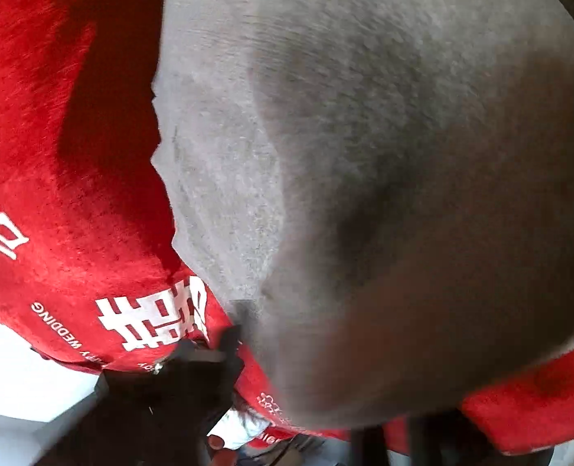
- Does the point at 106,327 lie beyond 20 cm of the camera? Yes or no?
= Yes.
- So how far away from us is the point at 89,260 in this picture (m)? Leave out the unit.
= 0.295
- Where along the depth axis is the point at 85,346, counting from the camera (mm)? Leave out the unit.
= 462
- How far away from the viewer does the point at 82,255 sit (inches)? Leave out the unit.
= 10.9
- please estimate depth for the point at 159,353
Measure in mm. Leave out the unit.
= 700
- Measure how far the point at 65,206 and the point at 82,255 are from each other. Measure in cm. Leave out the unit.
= 10.4
